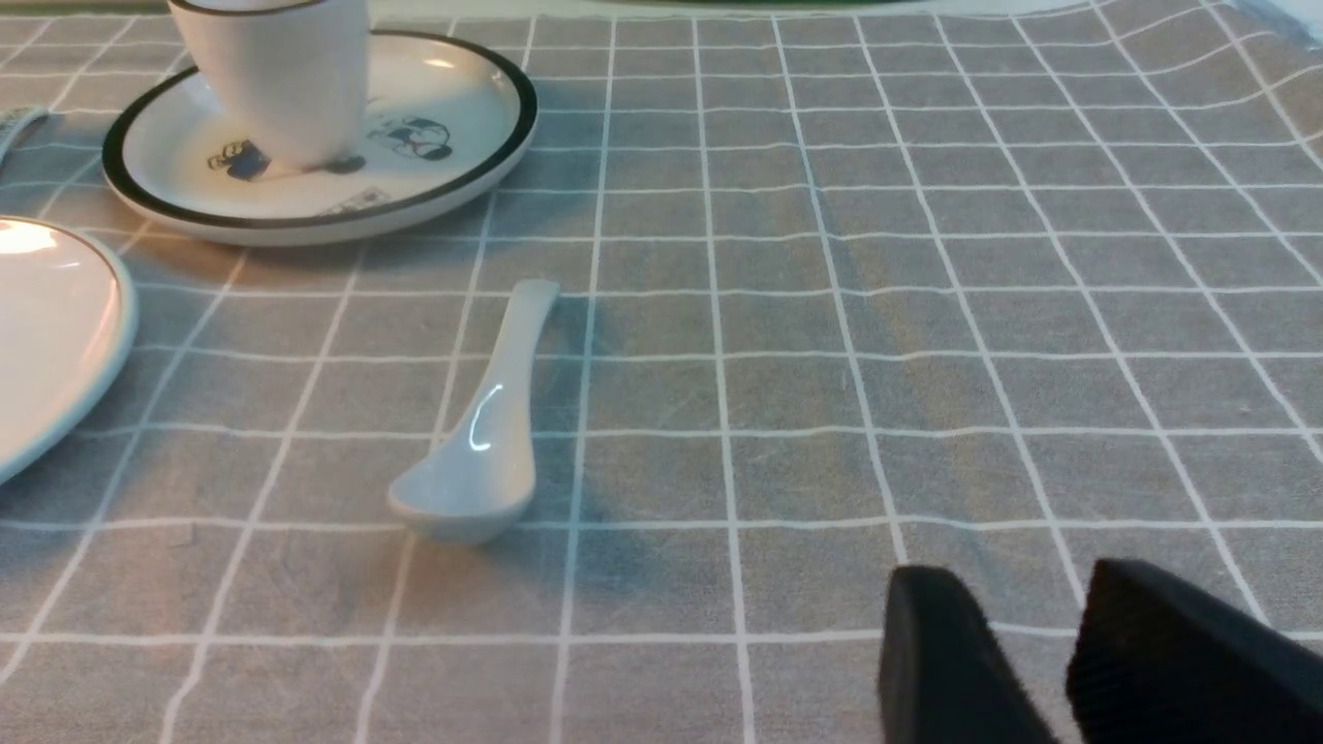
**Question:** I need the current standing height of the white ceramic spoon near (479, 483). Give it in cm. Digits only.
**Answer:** 2.3

